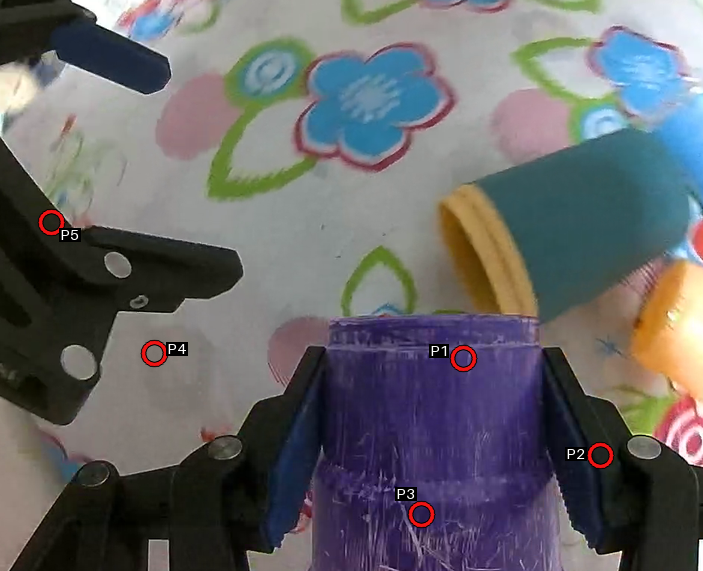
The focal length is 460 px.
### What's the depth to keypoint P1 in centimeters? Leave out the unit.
9.0

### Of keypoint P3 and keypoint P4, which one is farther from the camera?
keypoint P4

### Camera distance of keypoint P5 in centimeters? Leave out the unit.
8.8

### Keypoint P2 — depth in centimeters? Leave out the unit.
7.1

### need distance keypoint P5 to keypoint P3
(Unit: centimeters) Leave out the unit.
10.0

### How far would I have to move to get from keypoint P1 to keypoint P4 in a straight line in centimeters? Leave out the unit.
18.9

